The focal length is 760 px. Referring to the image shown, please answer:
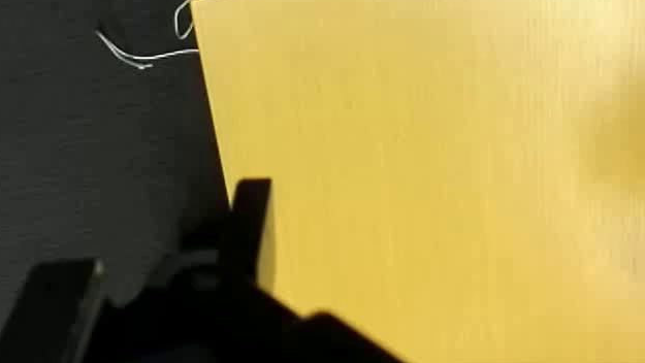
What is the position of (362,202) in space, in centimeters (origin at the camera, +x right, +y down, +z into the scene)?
(4.1, 2.1, 76.9)

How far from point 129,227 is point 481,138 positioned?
1.068m

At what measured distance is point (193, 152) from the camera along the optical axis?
1.605 meters

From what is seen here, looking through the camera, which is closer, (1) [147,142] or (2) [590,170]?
(2) [590,170]

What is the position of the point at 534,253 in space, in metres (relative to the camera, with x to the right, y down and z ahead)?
(0.231, 0.078, 0.826)

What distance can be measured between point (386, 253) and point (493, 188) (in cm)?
13.1

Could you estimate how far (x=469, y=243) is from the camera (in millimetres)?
808

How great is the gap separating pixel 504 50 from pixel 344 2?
16.7cm

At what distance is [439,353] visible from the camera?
33.87 inches

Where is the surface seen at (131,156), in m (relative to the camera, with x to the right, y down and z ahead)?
(-0.397, -0.054, 1.592)

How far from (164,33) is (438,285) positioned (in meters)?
0.896

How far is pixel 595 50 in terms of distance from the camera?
74.3 centimetres

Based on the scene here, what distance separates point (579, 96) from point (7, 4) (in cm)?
112.0

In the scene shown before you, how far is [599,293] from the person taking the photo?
86.0 cm

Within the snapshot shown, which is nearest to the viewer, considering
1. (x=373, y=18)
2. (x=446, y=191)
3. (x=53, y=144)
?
(x=373, y=18)

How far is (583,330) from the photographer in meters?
0.878

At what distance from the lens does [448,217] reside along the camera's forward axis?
79.2cm

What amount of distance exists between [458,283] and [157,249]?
3.255ft

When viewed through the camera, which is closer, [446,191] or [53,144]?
[446,191]

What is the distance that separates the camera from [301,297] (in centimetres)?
80.2

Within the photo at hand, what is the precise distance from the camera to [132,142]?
158.1 cm

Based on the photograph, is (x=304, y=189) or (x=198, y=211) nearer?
(x=304, y=189)

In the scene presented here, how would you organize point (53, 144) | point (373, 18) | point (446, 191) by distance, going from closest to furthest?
point (373, 18)
point (446, 191)
point (53, 144)
